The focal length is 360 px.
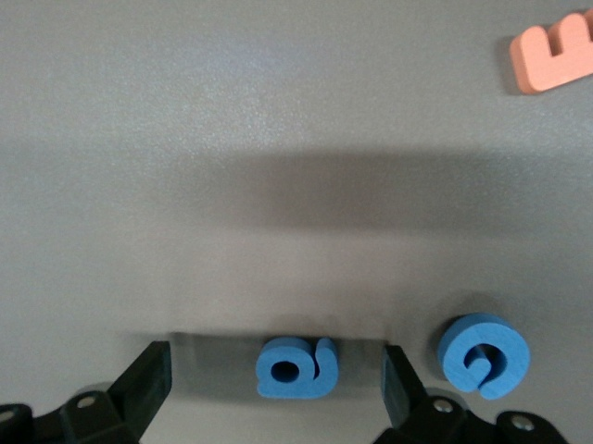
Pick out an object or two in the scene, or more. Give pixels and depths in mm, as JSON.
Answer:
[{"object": "letters", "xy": [297, 368], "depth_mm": 150}]

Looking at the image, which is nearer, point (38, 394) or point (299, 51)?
point (299, 51)

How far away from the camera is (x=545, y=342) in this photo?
0.142 meters

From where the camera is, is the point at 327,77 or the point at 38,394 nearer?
the point at 327,77

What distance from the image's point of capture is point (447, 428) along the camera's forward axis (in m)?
0.095

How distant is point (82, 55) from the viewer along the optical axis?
5.23 inches

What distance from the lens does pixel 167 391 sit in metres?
0.147

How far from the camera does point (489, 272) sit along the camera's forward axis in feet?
0.454

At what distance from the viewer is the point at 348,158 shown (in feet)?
0.439

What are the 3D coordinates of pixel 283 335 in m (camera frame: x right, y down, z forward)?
(-0.006, 0.045, 0.149)

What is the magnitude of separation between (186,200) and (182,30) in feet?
0.204

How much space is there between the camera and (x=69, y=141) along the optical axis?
13.9 cm

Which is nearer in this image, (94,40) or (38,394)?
(94,40)

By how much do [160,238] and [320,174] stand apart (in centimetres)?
6.9

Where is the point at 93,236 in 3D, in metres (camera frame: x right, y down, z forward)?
(-0.084, 0.004, 0.146)

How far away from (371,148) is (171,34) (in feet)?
0.275

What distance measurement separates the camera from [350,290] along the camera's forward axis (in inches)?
5.65

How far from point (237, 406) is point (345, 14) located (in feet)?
0.534
